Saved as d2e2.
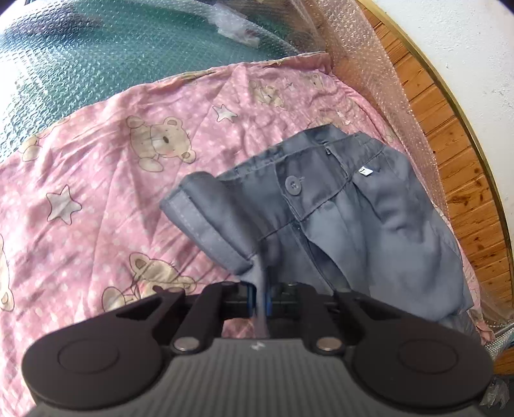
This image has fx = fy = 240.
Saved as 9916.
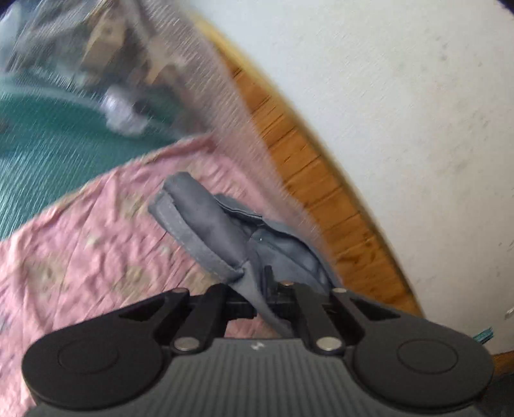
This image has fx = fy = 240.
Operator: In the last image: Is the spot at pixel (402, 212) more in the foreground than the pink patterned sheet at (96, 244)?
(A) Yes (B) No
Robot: B
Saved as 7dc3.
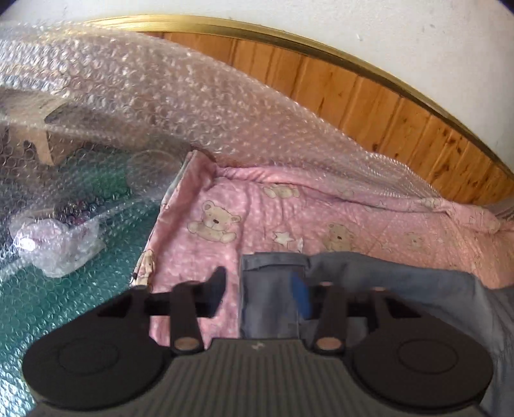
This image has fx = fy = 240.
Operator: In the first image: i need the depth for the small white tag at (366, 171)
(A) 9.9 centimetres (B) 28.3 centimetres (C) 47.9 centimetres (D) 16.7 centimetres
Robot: B
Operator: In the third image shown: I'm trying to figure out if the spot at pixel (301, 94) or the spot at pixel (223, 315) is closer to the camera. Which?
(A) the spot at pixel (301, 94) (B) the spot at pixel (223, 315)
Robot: B
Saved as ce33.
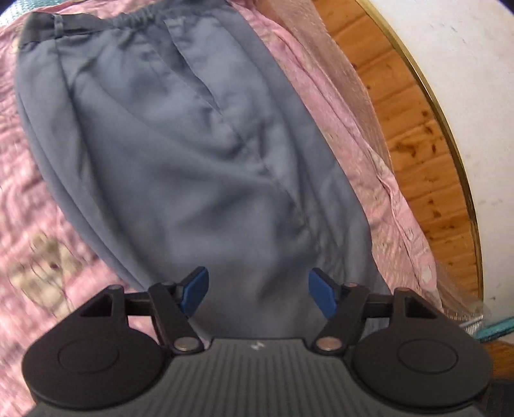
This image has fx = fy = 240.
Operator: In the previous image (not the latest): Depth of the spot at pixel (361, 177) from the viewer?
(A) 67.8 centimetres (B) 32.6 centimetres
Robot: B
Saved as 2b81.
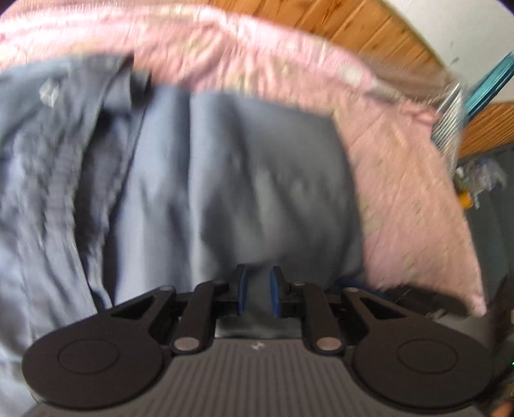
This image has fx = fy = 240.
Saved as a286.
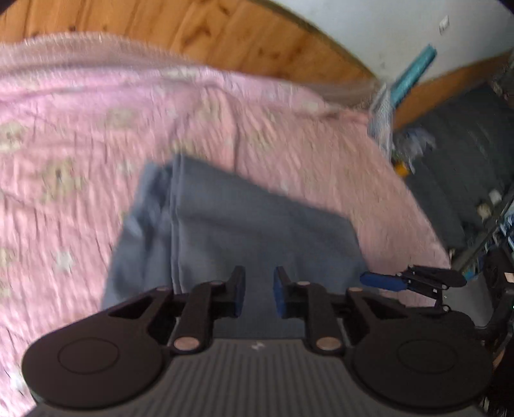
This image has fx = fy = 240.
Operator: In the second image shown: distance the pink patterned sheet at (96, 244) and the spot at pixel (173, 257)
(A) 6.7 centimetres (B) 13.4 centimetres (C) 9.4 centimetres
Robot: B
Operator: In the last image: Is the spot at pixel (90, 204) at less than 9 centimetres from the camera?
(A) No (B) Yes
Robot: A
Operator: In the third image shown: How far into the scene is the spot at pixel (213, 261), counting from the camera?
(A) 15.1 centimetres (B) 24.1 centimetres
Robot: B
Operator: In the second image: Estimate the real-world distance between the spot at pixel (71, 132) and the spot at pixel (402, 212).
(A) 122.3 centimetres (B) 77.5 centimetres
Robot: B
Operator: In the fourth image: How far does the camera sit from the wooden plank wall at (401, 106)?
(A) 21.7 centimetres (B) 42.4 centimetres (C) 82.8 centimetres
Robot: B
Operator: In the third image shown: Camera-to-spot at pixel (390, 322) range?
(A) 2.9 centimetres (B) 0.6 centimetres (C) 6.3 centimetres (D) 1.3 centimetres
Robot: C
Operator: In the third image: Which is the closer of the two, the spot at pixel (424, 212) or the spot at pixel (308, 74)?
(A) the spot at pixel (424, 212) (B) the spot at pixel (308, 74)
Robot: B
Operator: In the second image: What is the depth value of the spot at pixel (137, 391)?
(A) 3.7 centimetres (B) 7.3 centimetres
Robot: A
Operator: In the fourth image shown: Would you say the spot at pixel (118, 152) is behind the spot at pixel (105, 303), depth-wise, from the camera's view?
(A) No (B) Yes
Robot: B
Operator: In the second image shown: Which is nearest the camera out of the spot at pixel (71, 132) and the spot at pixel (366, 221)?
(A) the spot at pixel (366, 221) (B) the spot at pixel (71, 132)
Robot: B
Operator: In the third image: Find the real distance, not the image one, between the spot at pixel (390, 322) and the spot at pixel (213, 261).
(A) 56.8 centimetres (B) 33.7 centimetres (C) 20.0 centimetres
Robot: C
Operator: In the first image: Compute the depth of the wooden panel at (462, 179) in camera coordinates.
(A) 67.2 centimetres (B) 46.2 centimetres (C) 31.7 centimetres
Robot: B
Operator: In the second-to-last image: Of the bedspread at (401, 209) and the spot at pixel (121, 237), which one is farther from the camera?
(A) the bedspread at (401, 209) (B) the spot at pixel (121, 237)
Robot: A
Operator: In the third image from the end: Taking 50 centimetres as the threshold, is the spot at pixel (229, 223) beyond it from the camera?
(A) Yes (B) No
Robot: B
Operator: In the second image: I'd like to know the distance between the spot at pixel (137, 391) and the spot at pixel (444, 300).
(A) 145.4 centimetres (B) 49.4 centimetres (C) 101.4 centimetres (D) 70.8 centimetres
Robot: C
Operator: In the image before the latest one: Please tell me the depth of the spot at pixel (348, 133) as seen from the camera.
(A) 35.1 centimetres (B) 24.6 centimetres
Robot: A
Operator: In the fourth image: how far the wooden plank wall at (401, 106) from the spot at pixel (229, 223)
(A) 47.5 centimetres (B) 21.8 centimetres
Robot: A
